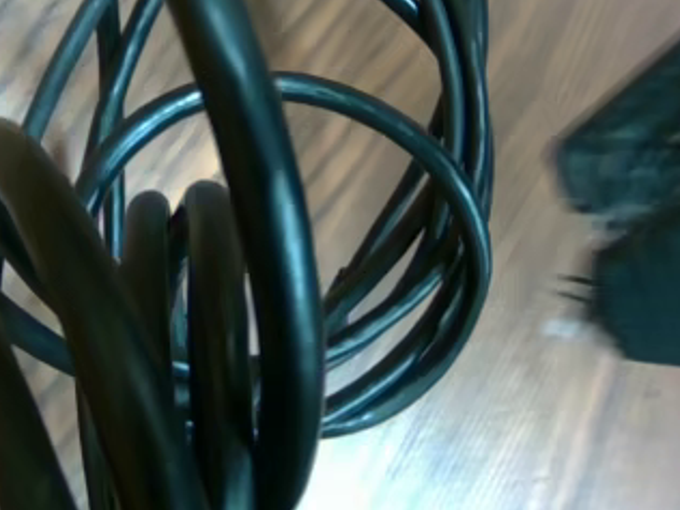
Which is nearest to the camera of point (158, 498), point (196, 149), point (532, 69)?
point (158, 498)

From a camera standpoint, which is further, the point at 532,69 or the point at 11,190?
the point at 532,69

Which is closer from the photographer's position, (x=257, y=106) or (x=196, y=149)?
(x=257, y=106)

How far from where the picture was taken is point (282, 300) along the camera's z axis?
6.3 centimetres

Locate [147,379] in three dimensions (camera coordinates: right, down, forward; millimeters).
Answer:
(-17, 11, 61)

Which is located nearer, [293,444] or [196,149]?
[293,444]

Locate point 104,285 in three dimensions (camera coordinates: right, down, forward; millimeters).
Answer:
(-22, 3, 64)

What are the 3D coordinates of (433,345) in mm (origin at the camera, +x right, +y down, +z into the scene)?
(19, 19, 151)

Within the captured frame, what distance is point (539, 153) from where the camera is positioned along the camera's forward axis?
269 mm

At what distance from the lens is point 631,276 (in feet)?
0.301

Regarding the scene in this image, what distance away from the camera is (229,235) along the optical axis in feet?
0.252

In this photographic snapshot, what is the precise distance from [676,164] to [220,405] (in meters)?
0.103

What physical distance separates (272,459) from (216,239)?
0.078 ft

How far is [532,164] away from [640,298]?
0.182m

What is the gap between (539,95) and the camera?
0.270 metres

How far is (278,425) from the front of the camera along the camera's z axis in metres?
0.069

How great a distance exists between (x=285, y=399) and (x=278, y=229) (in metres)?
0.017

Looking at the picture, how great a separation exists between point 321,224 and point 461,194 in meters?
0.084

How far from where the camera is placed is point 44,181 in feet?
0.224

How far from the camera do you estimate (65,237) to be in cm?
6.5

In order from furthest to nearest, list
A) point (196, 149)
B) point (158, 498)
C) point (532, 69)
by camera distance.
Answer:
point (532, 69), point (196, 149), point (158, 498)

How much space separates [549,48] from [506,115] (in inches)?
1.37

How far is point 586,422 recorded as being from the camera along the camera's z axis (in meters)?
0.276
